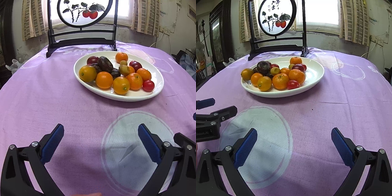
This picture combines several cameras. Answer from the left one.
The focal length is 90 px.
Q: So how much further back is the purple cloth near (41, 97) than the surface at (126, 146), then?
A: 7 centimeters more distance.
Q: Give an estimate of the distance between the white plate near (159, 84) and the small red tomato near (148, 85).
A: roughly 4 centimeters
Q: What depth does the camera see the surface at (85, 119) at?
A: Looks like 16 centimeters.
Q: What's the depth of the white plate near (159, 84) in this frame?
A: Somewhere near 20 centimeters.
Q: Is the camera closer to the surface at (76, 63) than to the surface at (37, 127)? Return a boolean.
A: false
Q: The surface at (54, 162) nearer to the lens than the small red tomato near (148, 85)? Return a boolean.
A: true
